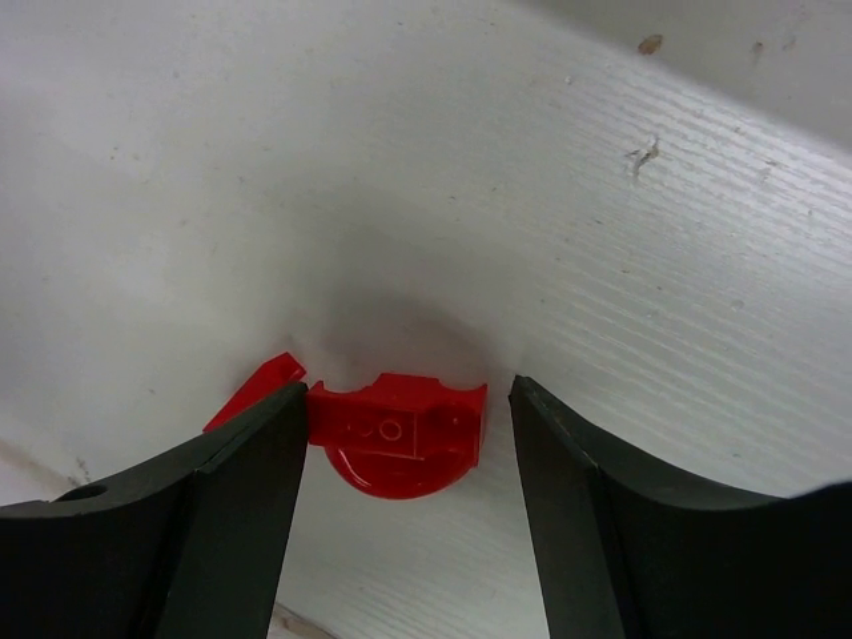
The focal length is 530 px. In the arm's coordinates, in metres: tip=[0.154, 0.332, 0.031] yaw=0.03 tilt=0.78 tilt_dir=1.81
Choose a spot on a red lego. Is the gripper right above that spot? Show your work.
Red lego: pixel (396, 433)
Going straight down, the gripper lands at: (410, 391)
Error right in the image ≈ 0.000 m
Error up in the image ≈ -0.008 m
Image right, in the arm's axes = (cos(yaw), sin(yaw)) = (cos(0.03), sin(0.03)) = (1.000, 0.030)
Image up, in the arm's axes = (-sin(yaw), cos(yaw)) = (-0.030, 1.000)
Move = error right × image right + error up × image up = 0.000 × (1.000, 0.030) + (-0.008) × (-0.030, 1.000) = (0.000, -0.008) m
Goal = tip + move = (0.154, 0.332) + (0.000, -0.008) = (0.154, 0.324) m
Length of the move = √(0.000² + (-0.008)²) = 0.008 m
Lined up (within 0.02 m)? 0.008 < 0.02, so yes
